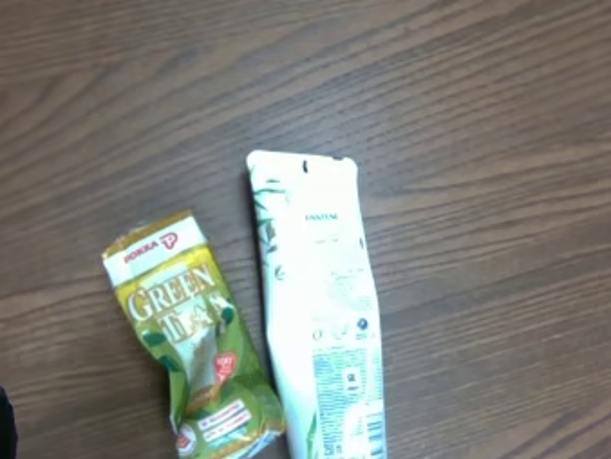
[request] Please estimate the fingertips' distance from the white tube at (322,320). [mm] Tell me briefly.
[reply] The gap from the gripper tips to the white tube at (322,320) is around 225 mm.
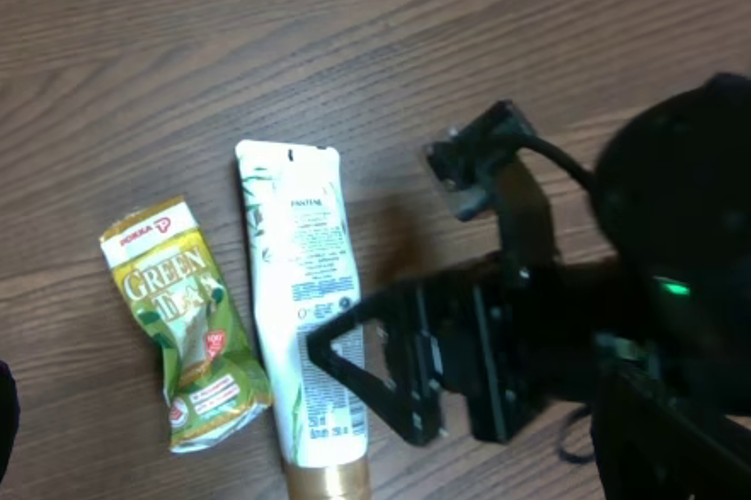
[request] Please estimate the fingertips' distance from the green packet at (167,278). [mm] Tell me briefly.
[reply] The gap from the gripper tips to the green packet at (167,278) is around 217 mm.
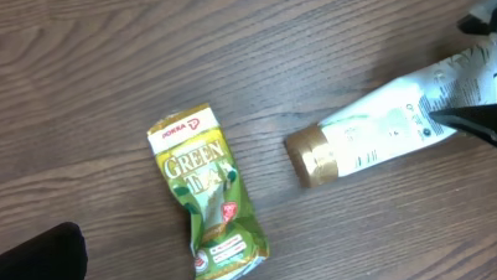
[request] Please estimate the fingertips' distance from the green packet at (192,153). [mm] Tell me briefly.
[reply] The gap from the gripper tips to the green packet at (192,153) is around 219 mm.
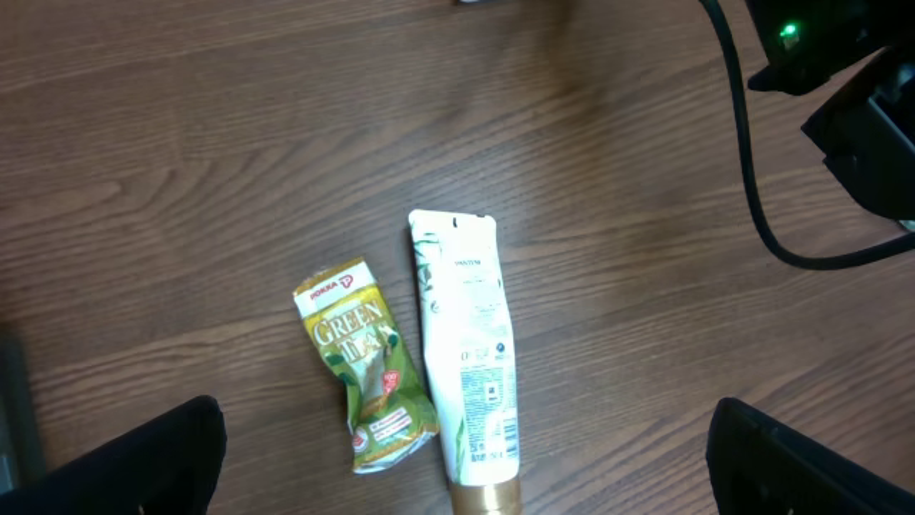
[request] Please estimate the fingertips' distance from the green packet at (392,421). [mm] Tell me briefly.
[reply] The gap from the gripper tips to the green packet at (392,421) is around 200 mm.
